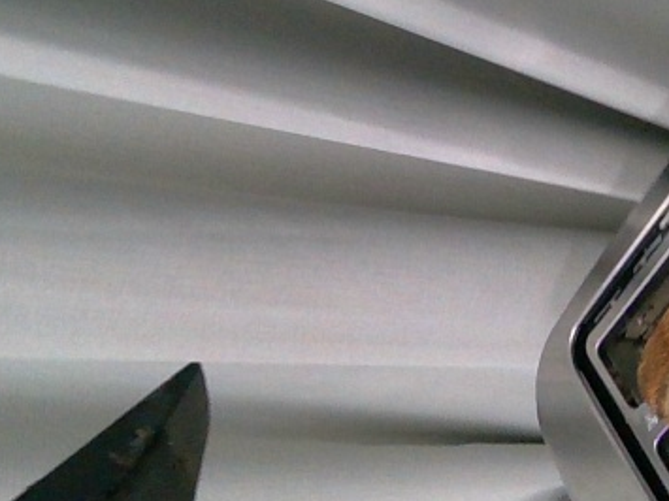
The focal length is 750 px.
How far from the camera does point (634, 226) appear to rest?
1.022ft

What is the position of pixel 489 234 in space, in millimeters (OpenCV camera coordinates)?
(81, -8, 385)

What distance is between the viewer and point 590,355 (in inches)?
12.82

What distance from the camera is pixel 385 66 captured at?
0.327 m

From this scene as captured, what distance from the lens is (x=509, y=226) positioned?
39.0 cm

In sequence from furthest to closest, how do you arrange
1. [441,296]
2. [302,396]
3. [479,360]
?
[302,396] > [479,360] > [441,296]

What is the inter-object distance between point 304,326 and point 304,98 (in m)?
0.116

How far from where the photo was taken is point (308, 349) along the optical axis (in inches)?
15.04

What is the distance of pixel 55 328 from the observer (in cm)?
34.0

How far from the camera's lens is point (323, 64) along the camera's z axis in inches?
12.32

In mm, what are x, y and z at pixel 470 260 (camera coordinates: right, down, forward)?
(70, 5, 379)

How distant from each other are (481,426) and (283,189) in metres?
0.272

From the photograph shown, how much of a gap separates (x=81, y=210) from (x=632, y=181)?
264 millimetres

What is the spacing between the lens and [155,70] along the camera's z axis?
0.291 metres

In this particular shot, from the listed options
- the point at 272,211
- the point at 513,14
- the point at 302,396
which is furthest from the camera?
the point at 302,396

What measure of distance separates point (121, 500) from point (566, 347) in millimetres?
288

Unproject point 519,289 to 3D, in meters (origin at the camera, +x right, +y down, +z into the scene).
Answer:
(0.098, 0.020, 0.391)

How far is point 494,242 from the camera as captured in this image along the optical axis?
0.386 m

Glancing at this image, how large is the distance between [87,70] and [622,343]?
243 millimetres

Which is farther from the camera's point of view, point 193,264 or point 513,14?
point 193,264

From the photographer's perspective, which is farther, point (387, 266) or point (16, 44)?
point (387, 266)

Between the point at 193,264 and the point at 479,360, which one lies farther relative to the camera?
the point at 479,360

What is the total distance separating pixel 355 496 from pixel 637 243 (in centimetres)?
27.4
